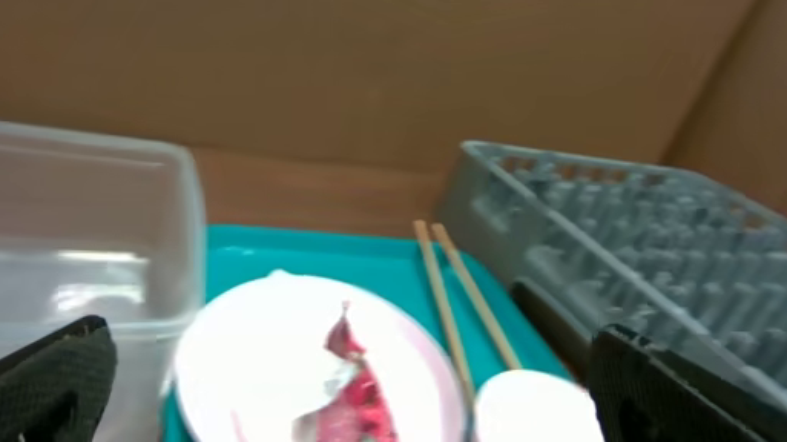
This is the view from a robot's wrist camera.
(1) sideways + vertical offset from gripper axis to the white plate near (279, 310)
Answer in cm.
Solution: left by 5.5 centimeters, down by 18.6 centimeters
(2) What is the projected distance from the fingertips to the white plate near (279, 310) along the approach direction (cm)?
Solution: about 21.4 centimeters
